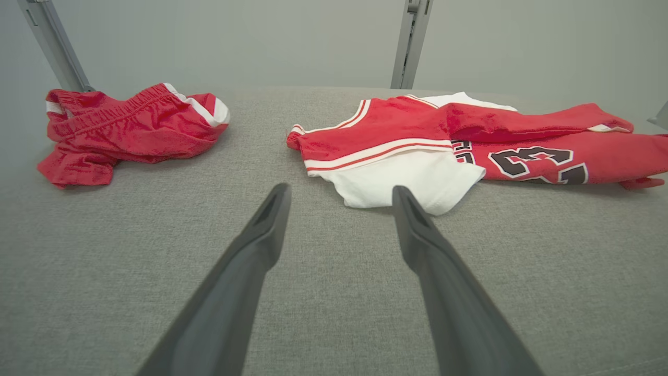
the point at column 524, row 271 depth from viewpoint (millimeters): 198
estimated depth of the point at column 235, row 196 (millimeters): 235
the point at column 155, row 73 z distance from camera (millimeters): 778
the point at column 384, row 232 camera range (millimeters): 215
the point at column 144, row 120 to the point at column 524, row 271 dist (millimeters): 363
